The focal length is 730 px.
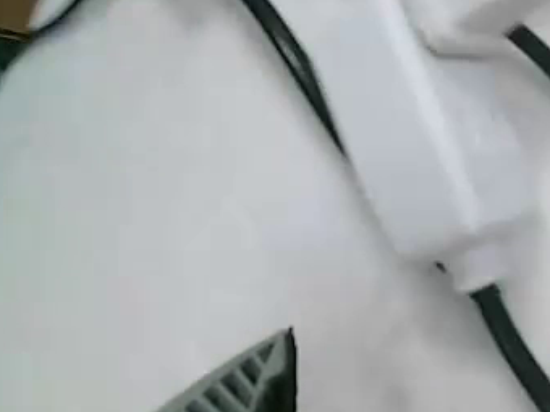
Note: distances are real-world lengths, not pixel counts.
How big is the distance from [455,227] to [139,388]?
12.4 cm

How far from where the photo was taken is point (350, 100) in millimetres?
143

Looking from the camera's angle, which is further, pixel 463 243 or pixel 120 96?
pixel 120 96

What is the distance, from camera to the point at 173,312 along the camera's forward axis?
210 mm

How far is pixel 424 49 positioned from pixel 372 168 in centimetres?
2.4

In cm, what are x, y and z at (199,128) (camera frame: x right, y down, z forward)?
(-2.1, -2.2, 20.8)

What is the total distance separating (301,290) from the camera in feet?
0.581

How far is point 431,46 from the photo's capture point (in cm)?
13.5

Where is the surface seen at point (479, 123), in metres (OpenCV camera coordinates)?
(0.038, -0.015, 0.135)

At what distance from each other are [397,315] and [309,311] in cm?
2.4

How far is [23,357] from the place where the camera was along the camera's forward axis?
0.883 feet

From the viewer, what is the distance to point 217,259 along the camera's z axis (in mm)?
198

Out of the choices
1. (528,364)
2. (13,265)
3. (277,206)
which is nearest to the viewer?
(528,364)

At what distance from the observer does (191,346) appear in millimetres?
203

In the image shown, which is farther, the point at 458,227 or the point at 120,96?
the point at 120,96

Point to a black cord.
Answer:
(510, 340)

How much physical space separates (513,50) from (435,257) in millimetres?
43

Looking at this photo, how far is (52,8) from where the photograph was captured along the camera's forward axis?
281 millimetres

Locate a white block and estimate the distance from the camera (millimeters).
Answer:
(429, 146), 134 millimeters
